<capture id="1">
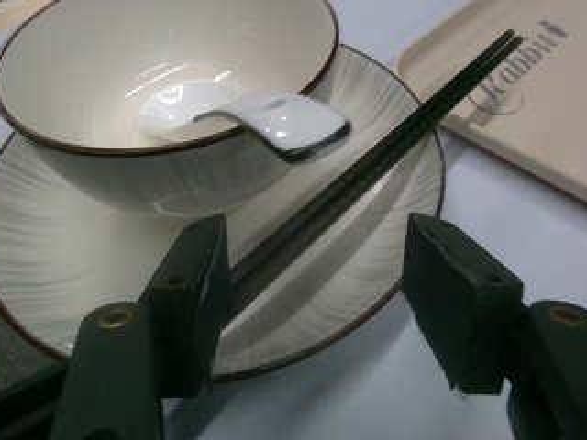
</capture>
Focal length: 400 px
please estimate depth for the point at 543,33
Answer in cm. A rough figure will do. 25
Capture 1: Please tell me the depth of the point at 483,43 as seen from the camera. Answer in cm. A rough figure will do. 25
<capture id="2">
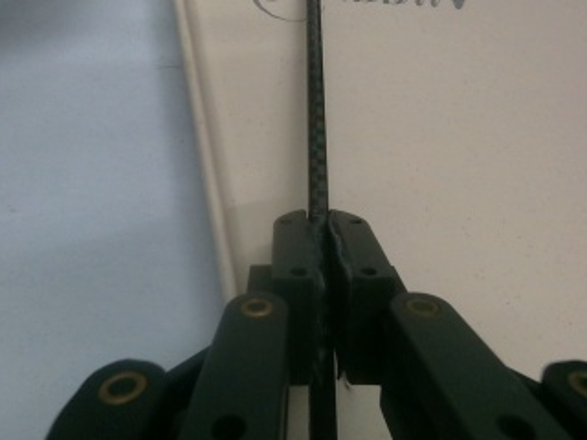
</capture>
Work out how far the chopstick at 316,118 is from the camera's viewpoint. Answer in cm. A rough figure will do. 13
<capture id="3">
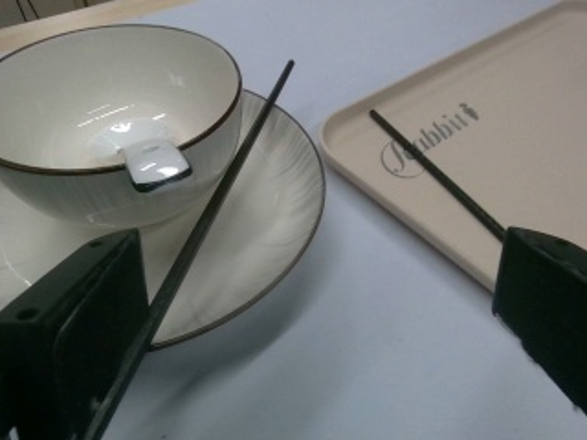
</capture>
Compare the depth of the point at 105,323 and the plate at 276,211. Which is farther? plate at 276,211
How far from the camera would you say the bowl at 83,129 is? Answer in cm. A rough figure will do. 21
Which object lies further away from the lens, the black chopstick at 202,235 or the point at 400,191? point at 400,191
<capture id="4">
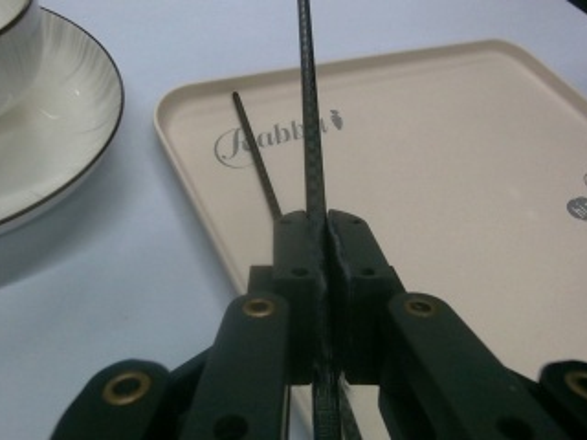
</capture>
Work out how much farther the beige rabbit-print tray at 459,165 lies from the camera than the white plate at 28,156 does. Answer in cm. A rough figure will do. 9
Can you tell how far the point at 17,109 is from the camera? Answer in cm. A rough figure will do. 21
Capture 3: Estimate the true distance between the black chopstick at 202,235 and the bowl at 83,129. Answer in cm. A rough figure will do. 9
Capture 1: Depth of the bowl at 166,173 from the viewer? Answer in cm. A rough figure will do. 11
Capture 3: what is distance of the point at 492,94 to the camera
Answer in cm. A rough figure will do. 31
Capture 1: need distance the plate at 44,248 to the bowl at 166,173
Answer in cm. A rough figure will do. 8
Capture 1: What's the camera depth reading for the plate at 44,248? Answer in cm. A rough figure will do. 16
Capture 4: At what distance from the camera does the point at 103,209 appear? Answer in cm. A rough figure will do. 20
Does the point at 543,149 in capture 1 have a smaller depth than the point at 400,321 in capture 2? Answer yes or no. No
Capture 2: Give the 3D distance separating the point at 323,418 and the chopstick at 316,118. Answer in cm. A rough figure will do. 9
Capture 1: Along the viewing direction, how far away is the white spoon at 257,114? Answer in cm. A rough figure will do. 9
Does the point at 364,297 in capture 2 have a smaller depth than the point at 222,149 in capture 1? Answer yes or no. Yes
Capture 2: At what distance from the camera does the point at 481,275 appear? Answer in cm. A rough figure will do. 13
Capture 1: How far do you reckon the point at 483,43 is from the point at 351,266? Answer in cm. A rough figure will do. 18
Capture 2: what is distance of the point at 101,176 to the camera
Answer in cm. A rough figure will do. 11
